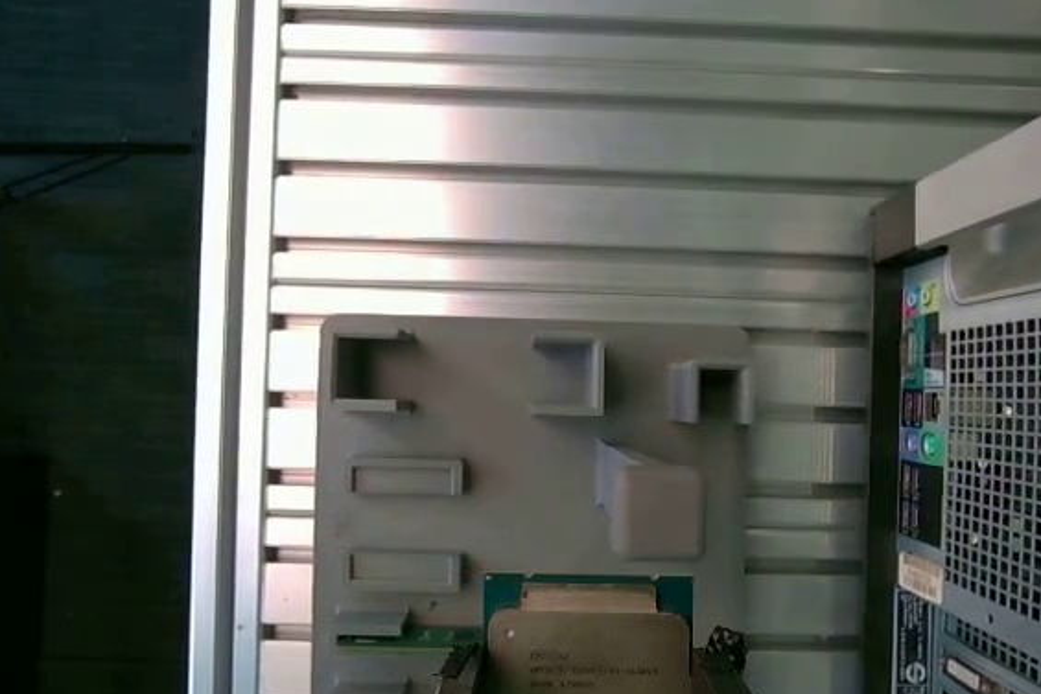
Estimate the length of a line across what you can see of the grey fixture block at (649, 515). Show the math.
Real size ≈ 3.2 cm
Edges: (649, 457), (649, 558)
Apparent size = 558 - 457 = 101 px
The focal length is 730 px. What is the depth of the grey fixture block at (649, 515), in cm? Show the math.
Depth = focal length · real size / apparent size = 730 · 3.2 / 101 = 23.1 cm
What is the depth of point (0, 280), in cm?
120.7
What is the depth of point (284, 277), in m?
0.376
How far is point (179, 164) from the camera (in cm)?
121.1
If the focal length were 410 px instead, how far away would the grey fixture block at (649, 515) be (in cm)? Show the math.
Depth = focal length · real size / apparent size = 410 · 3.2 / 101 = 13.0 cm
